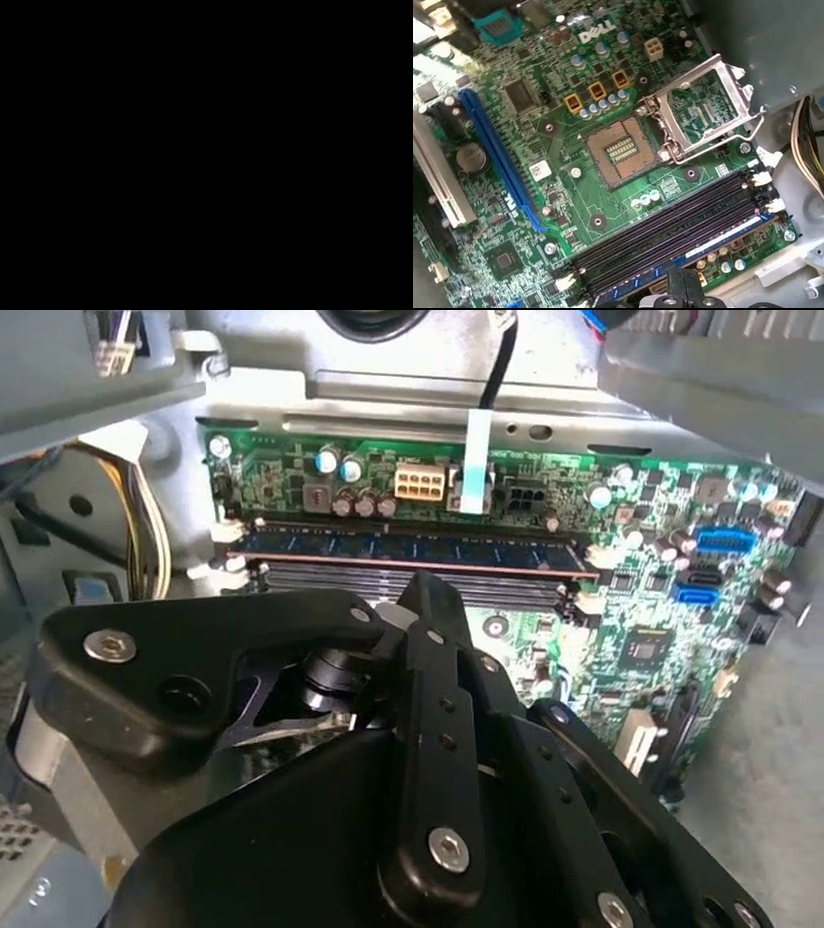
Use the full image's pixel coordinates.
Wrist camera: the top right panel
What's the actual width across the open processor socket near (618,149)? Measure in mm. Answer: roughly 40 millimeters
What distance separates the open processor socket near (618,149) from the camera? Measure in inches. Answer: roughly 8.9 inches
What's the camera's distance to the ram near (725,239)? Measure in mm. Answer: roughly 196 millimeters
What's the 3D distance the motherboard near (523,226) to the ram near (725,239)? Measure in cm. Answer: roughly 14.0 centimeters
